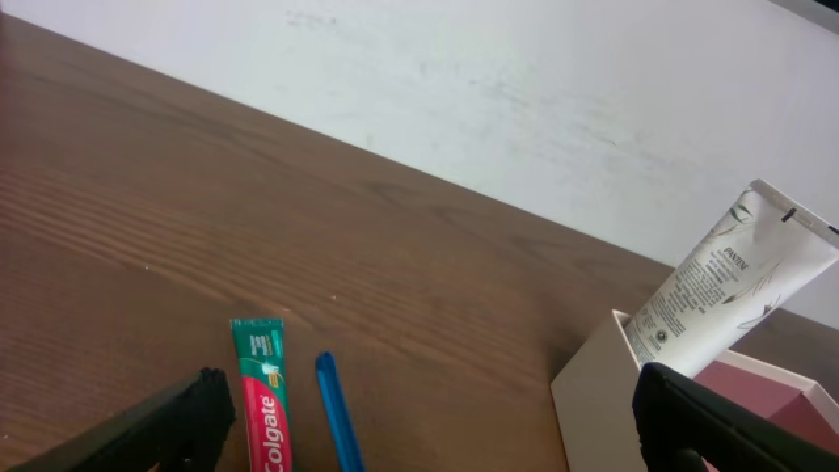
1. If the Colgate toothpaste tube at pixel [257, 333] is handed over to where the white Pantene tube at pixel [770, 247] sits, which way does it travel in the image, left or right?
Right
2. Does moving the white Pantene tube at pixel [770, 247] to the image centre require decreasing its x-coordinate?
Yes
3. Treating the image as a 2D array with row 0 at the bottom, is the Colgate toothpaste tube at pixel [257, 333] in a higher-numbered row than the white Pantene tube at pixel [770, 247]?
No
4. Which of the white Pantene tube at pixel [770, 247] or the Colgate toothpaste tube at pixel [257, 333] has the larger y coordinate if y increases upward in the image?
The white Pantene tube
